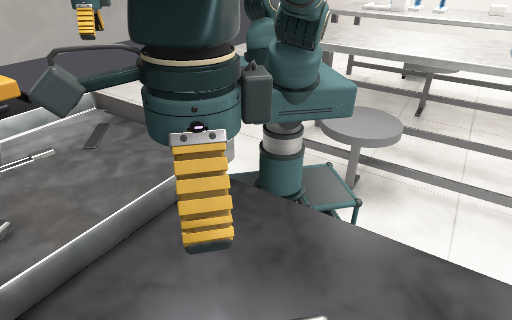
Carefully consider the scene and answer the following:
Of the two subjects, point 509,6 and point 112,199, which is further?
point 509,6

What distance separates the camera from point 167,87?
0.202 meters

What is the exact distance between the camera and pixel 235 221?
1.937ft

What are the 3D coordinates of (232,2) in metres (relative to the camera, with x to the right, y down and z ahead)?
(-0.014, -0.096, 0.203)

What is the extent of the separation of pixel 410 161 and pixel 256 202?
83.88 inches

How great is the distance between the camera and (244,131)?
2824mm

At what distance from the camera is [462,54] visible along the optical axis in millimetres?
1709

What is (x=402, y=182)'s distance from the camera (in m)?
2.205

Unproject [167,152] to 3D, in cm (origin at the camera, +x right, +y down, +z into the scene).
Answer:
(-20.8, -1.8, 78.1)

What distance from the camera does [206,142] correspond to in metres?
0.218

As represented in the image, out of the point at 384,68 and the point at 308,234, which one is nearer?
the point at 308,234

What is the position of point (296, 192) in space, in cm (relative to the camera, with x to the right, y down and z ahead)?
(14.9, 11.9, 122.0)

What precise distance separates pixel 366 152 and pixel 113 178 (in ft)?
7.165

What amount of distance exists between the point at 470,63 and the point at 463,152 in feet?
3.983

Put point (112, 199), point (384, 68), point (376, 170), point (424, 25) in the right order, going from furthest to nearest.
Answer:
point (424, 25) → point (384, 68) → point (376, 170) → point (112, 199)

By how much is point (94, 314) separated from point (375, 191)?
6.369 ft

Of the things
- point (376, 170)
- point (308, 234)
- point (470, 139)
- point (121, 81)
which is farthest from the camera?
point (470, 139)

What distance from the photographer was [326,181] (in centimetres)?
133.4

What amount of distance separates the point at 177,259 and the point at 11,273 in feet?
0.762

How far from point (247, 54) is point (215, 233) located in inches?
37.75

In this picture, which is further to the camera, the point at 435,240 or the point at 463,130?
the point at 463,130

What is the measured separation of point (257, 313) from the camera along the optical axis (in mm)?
437

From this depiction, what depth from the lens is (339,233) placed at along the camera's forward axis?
569mm
